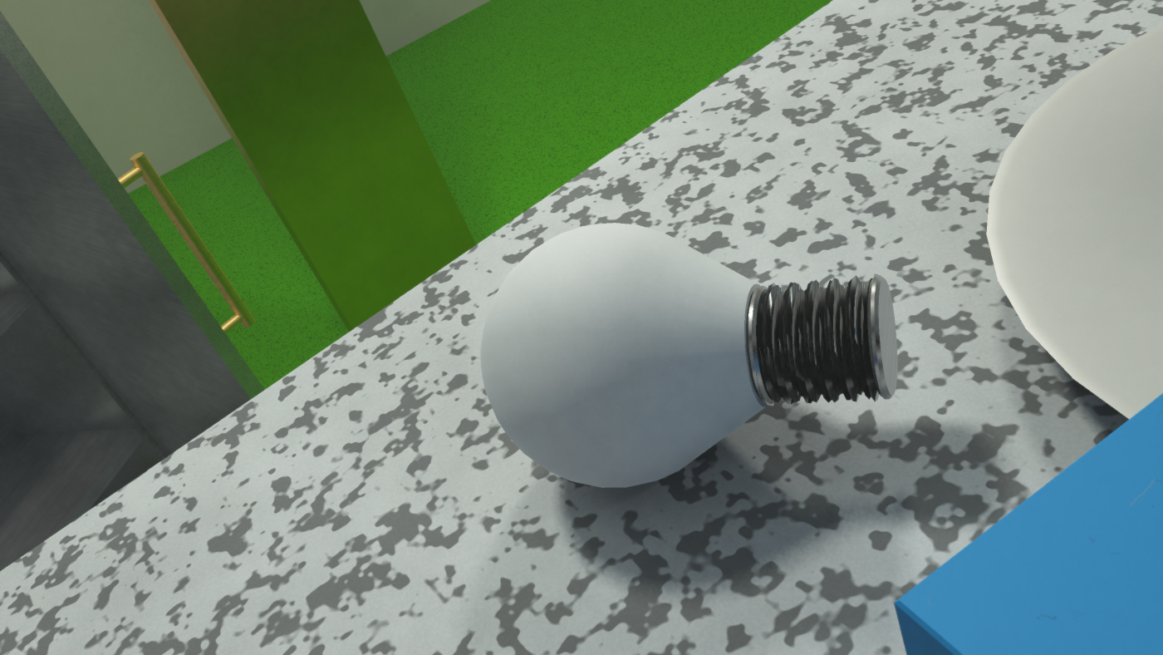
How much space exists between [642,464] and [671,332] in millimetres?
29

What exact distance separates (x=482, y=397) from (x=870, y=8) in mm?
219

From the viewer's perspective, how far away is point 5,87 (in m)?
0.713

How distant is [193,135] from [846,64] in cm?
243.4

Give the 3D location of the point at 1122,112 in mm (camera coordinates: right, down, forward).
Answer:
(138, -55, 266)

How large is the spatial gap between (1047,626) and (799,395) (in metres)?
0.100

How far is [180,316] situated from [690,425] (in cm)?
69.4

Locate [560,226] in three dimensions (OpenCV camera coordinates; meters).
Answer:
(-0.007, -0.033, 0.342)

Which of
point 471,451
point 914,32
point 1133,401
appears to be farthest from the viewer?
point 914,32

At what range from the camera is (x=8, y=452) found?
1298mm

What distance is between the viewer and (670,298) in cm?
20.8

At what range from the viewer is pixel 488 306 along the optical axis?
320 millimetres

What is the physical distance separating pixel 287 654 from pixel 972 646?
167 millimetres

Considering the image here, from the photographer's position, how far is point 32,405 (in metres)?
1.270

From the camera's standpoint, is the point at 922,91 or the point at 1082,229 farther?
the point at 922,91

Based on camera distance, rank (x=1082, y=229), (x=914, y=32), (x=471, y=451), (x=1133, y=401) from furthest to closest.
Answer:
(x=914, y=32) → (x=471, y=451) → (x=1082, y=229) → (x=1133, y=401)

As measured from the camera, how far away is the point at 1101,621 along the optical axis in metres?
0.116

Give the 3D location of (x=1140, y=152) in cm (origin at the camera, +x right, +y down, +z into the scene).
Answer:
(13.7, -4.3, 25.5)

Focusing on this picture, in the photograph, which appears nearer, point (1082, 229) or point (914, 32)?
point (1082, 229)

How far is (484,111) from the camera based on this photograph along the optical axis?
2192 mm

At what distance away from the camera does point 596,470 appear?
21.6 cm

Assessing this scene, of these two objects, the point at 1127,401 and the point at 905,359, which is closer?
the point at 1127,401

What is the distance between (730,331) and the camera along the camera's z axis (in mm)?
207
